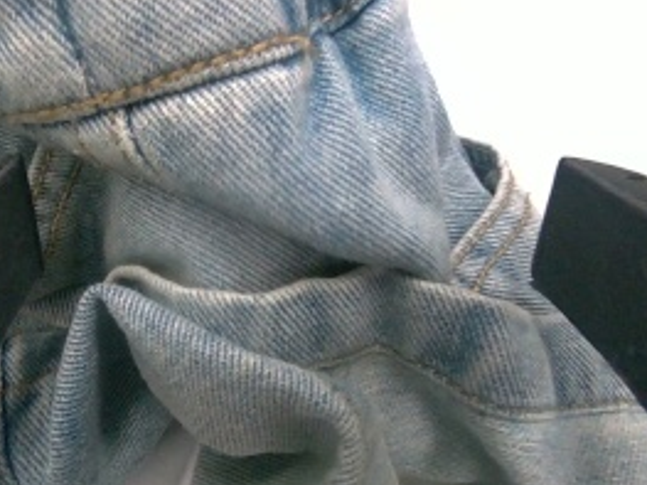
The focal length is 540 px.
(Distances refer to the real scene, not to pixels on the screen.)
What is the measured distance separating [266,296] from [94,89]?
0.128ft

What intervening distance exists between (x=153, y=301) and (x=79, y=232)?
0.022 m

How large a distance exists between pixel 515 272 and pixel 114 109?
87 millimetres

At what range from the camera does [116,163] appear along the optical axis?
0.076 m

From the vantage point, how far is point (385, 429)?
0.342 ft

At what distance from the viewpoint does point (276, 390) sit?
0.258ft

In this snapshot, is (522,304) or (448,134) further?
(448,134)

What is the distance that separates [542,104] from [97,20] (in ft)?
0.624

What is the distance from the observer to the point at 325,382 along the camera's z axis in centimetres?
8.2

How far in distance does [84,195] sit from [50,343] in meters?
0.027

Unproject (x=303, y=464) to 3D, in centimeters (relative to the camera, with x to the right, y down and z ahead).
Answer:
(-0.3, 3.4, 8.3)

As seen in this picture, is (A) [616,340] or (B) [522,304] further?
(B) [522,304]

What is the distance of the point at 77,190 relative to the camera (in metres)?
0.089

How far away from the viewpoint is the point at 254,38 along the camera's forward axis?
2.69 inches

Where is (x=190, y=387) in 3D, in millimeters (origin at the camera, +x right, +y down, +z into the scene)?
(-20, 22, 80)

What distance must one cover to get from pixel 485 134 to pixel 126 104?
0.530 feet

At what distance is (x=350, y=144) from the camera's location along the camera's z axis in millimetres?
78

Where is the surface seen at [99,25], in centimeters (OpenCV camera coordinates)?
(-2.8, -2.8, 6.4)

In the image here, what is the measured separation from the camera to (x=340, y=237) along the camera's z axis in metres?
0.079

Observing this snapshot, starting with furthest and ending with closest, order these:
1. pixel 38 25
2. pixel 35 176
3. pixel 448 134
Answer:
pixel 448 134 > pixel 35 176 > pixel 38 25

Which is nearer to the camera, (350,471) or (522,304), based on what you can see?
(350,471)

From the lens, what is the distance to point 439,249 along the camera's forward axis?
92mm

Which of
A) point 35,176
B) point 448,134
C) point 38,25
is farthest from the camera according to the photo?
point 448,134
